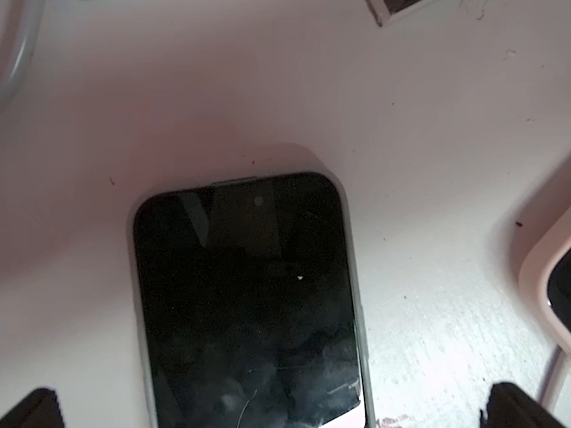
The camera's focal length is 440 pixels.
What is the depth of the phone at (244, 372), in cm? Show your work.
Real span ≈ 7.3 cm
Edges: (148, 384), (361, 359)
Span in the image = √((361 - 148)² + (384 - 359)²) = 214 px
Depth = focal length · real span / span in the image = 440 · 7.3 / 214 = 15.0 cm
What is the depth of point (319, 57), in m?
0.16
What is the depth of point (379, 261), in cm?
15.9
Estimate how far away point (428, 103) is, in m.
0.16
